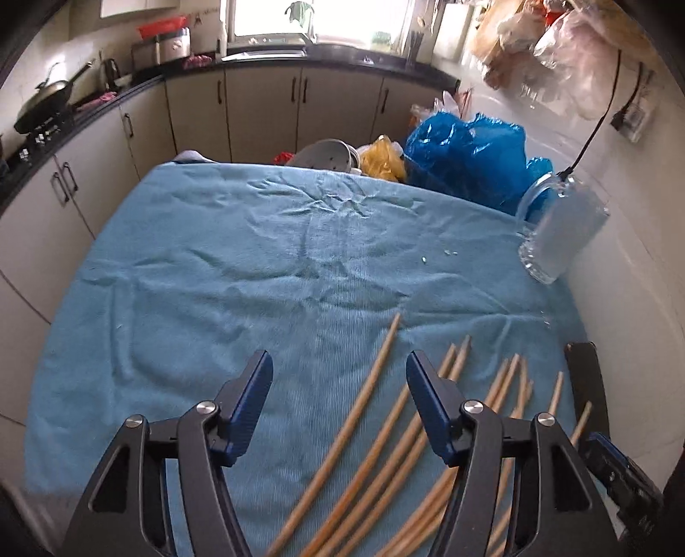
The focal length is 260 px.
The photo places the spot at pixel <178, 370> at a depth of 18 centimetres.
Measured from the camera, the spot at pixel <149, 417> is 15 centimetres away.
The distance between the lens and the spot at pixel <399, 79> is 88 centimetres.
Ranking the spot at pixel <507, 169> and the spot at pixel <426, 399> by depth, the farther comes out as the spot at pixel <507, 169>.
